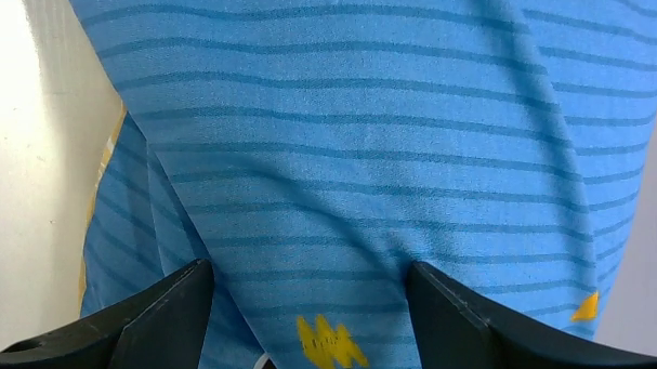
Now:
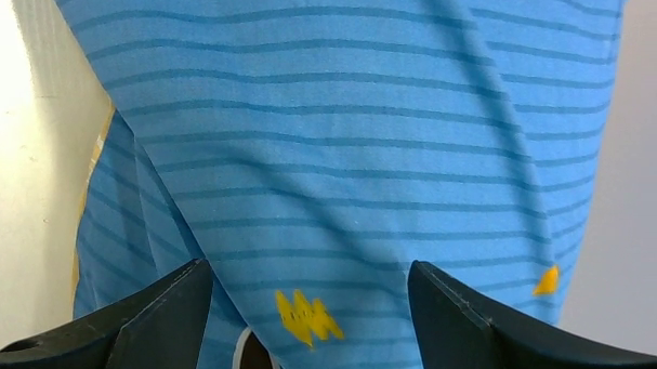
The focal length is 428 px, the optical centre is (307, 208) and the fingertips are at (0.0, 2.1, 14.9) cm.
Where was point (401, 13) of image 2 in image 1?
[444, 14]
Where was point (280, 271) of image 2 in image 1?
[302, 294]
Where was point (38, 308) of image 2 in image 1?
[44, 313]
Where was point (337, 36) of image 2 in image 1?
[372, 38]
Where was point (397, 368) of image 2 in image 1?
out of view
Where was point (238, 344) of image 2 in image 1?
out of view
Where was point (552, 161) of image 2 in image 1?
[599, 178]
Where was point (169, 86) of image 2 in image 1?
[186, 89]
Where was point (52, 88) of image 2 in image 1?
[61, 83]
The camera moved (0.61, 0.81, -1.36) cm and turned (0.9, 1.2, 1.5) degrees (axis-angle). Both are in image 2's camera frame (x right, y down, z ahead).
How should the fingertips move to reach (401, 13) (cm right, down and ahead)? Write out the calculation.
In image 1: (444, 14)
Lens distortion: small
Without the rotation = (444, 14) rotated by (-0.9, -1.2, -1.5) degrees = (428, 20)
Shift in x = 428 - 401 = 27 px
Pixels from centre = 428 - 307 = 121 px
Depth = (focal length · move right - pixels from centre · move ahead) / shift = (428 · 0.61 - 121 · (-1.36)) / 27 = (261.08 - (-164.56)) / 27 = 425.64 / 27 = 15.8 cm
Right of the camera = (x - centre x) · depth / focal length = (401 - 307) · 15.8 / 428 = 3.5 cm
Down from the camera = (y - centre y) · depth / focal length = (13 - 208) · 15.8 / 428 = -7.2 cm
From the fingertips = (right, down, depth) - fingertips = (3.5, -7.2, 15.8) - (0.0, 2.1, 14.9) = (3.5, -9.3, 0.9) cm
Is that point where the fingertips would close? no
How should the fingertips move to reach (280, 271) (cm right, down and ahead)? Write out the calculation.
In image 1: (302, 294)
Lens distortion: small
Without the rotation = (302, 294) rotated by (-0.9, -1.2, -1.5) degrees = (295, 301)
Shift in y = 301 - 271 = 30 px
Pixels from centre = 301 - 208 = 93 px
Depth = (focal length · move down - pixels from centre · move ahead) / shift = (428 · 0.81 - 93 · (-1.36)) / 30 = (346.68 - (-126.48)) / 30 = 473.16 / 30 = 15.8 cm
Right of the camera = (x - centre x) · depth / focal length = (280 - 307) · 15.8 / 428 = -1.0 cm
Down from the camera = (y - centre y) · depth / focal length = (271 - 208) · 15.8 / 428 = 2.3 cm
From the fingertips = (right, down, depth) - fingertips = (-1.0, 2.3, 15.8) - (0.0, 2.1, 14.9) = (-1.0, 0.2, 0.9) cm
Is that point where the fingertips would close? yes
